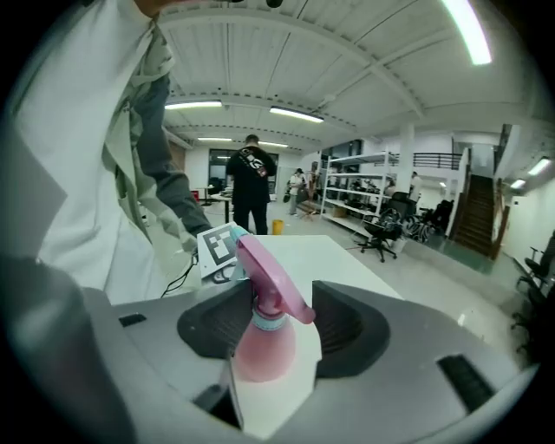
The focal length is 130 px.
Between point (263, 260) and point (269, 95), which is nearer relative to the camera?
point (263, 260)

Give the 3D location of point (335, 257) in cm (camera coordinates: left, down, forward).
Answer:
(-22.9, 16.7, 50.2)

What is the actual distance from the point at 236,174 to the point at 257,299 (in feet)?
4.576

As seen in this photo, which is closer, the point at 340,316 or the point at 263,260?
the point at 340,316

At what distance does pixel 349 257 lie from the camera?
50.6cm

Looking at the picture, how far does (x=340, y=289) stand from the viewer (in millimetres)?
80

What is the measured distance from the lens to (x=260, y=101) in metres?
2.393

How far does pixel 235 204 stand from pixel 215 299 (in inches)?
57.70

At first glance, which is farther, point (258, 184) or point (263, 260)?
point (258, 184)

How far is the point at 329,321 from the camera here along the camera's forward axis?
3.08 inches

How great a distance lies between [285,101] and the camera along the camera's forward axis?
2434mm

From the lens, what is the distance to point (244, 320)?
0.303 feet

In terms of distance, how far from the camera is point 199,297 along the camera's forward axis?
6.4 centimetres

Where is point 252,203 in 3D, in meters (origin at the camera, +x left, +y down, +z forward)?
(0.299, -0.158, 1.440)

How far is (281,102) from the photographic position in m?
2.494

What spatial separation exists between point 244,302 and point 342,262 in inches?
18.94
